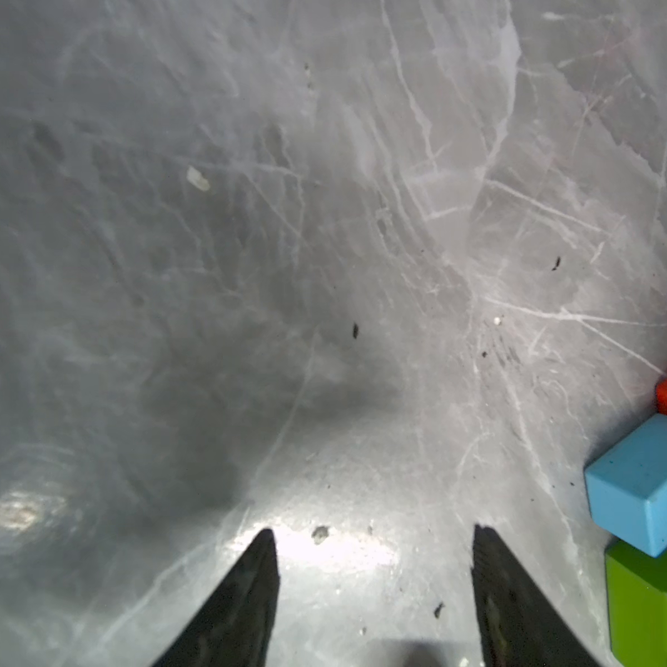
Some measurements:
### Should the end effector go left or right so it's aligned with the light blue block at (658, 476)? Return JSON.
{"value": "right"}

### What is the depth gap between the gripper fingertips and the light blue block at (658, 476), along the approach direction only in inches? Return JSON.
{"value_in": 2.0}

